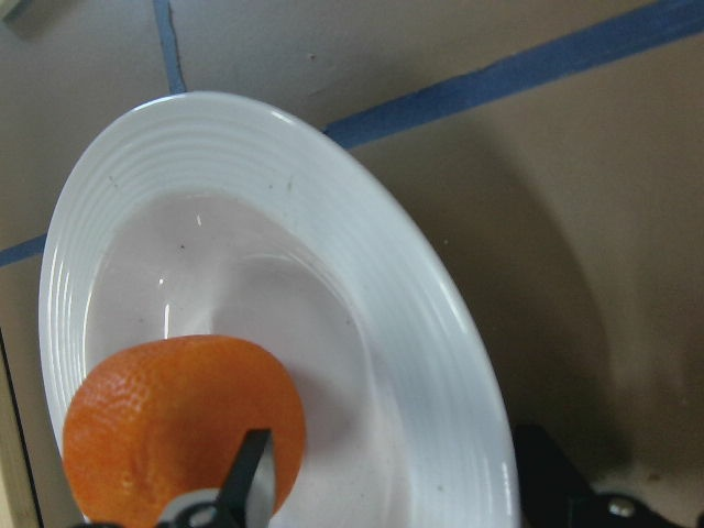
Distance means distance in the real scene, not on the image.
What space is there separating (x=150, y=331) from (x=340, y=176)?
0.450 feet

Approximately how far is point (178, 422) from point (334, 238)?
0.220 ft

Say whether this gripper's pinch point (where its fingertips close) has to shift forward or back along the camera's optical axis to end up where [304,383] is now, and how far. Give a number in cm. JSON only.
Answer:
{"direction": "forward", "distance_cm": 3.3}

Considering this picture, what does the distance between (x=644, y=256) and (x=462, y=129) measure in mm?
58

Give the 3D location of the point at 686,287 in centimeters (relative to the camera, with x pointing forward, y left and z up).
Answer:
(12.1, -7.9, -0.6)

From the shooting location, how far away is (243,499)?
0.112 meters

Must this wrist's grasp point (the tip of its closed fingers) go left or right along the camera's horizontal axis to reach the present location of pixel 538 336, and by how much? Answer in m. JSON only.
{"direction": "right", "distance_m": 0.039}

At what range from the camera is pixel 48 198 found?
29.0 cm

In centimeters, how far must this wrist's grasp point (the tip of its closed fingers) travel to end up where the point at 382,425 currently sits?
1.3

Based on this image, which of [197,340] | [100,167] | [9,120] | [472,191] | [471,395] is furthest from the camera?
[9,120]

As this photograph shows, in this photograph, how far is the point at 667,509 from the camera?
130mm

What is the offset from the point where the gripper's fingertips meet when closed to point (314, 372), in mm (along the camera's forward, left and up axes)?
(28, 27, 18)

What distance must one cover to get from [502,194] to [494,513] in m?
0.082

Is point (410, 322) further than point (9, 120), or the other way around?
point (9, 120)

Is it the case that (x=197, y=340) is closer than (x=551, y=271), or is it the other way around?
(x=551, y=271)

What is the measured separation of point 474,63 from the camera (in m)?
0.142

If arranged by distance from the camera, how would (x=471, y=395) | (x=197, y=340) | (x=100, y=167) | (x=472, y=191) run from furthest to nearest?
1. (x=100, y=167)
2. (x=197, y=340)
3. (x=472, y=191)
4. (x=471, y=395)

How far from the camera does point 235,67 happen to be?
0.194 metres

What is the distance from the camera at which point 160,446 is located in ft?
0.452

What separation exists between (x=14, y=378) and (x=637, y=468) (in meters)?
0.381

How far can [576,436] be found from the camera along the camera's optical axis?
140 mm

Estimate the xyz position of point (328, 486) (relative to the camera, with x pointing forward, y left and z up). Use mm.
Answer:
(193, 10, -84)

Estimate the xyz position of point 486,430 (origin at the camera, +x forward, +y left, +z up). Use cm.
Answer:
(12.0, -3.1, -3.9)

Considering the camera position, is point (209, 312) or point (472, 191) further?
point (209, 312)

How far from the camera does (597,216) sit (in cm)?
13.0

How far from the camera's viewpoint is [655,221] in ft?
0.402
